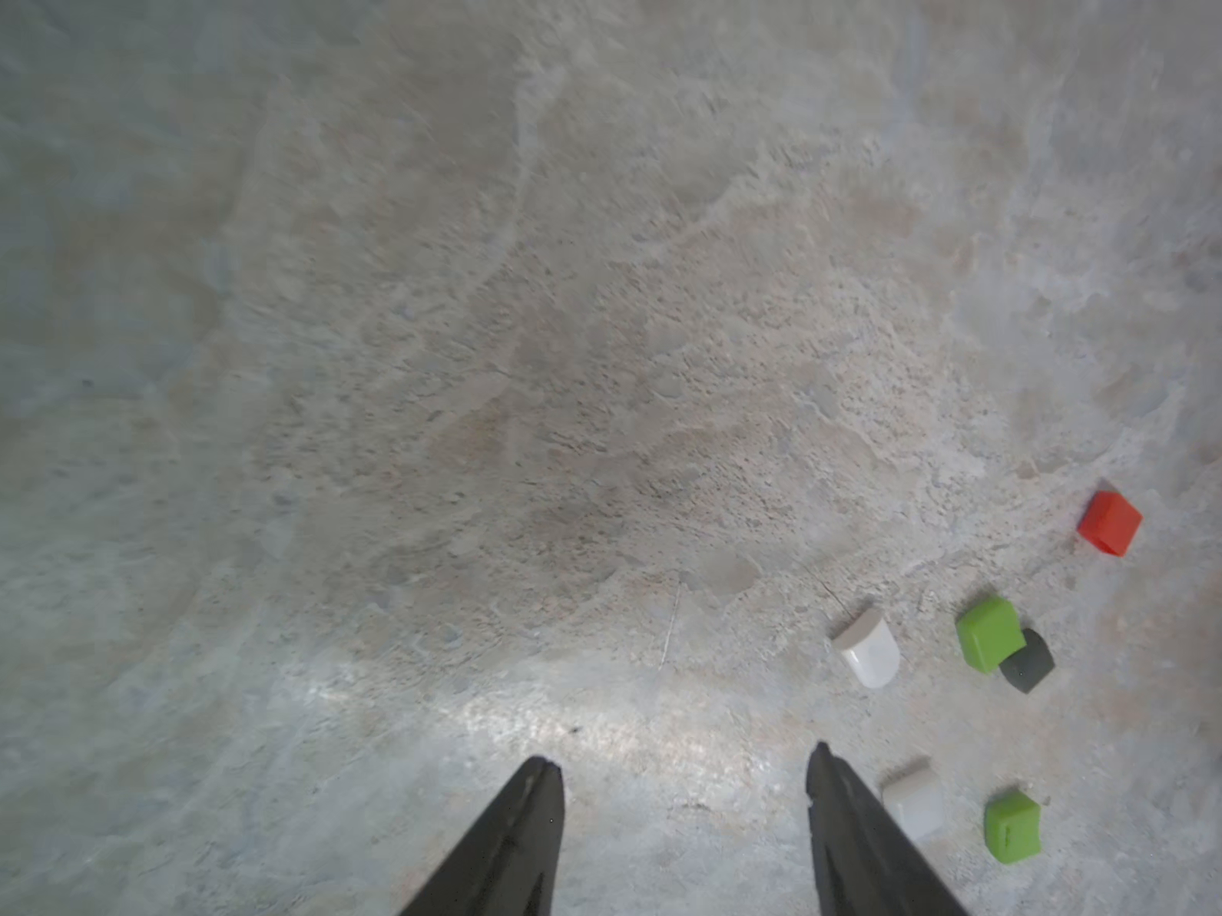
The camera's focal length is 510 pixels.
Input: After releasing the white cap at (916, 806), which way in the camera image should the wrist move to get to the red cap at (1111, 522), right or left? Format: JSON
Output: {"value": "right"}
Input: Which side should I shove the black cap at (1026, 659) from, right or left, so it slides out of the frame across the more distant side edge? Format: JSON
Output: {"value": "right"}
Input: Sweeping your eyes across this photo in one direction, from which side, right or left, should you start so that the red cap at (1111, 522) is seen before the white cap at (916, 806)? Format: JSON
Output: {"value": "right"}
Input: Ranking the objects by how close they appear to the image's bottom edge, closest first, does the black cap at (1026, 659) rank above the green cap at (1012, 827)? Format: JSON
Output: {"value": "no"}
